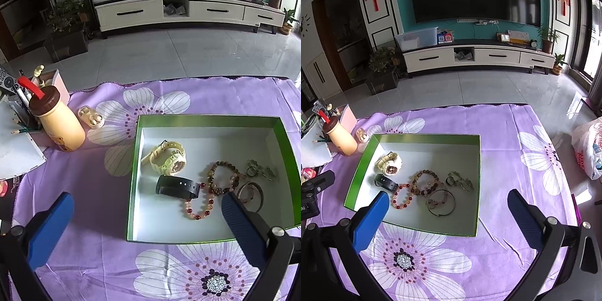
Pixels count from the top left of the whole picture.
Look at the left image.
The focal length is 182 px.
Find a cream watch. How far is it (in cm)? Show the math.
Location: (168, 158)
Edges: (154, 170), (182, 147)
Apparent span = √((182 − 154)² + (170 − 147)²) = 36 px
True span ≈ 6.4 cm
Depth = focal length × true span / apparent span = 182 × 6.4 / 36 = 32.4 cm
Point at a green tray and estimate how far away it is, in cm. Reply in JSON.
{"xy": [291, 161], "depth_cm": 23.9}
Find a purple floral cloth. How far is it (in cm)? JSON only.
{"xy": [88, 190], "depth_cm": 32.1}
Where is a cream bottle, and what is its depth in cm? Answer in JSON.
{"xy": [61, 128], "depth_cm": 31.7}
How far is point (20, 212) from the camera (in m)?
0.300
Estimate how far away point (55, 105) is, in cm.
28.0
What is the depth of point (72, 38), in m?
1.302
